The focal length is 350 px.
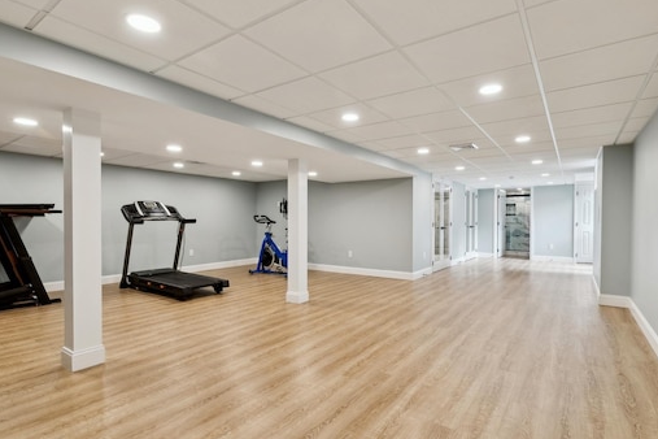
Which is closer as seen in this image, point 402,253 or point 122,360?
point 122,360

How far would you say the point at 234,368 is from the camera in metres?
2.89

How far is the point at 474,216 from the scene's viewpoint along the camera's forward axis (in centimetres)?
1155

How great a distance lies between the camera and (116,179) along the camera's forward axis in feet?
23.5

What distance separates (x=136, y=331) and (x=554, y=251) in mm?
11139

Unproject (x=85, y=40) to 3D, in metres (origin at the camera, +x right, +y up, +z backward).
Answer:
(-1.52, 1.12, -2.29)

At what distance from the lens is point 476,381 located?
259 centimetres

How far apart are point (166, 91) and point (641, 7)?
313cm

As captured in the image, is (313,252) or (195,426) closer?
(195,426)

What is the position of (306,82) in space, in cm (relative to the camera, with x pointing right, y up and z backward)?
(-17, 110, -285)

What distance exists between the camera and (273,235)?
9.64 m

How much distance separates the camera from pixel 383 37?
2144 millimetres

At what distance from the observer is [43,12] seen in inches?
78.6

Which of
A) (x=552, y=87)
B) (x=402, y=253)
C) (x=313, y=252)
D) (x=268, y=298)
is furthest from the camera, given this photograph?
(x=313, y=252)

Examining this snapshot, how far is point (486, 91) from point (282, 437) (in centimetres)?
299

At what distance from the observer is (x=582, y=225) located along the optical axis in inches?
366

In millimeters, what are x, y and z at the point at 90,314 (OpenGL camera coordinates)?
(-1970, -796, -2965)

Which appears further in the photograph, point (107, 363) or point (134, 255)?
point (134, 255)

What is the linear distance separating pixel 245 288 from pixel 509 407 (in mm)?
4898

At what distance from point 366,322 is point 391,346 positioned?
81 cm

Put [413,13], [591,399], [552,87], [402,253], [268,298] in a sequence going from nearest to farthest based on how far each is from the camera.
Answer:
[413,13] → [591,399] → [552,87] → [268,298] → [402,253]

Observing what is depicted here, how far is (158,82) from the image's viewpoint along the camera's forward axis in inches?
112

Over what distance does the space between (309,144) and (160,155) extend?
2613 millimetres
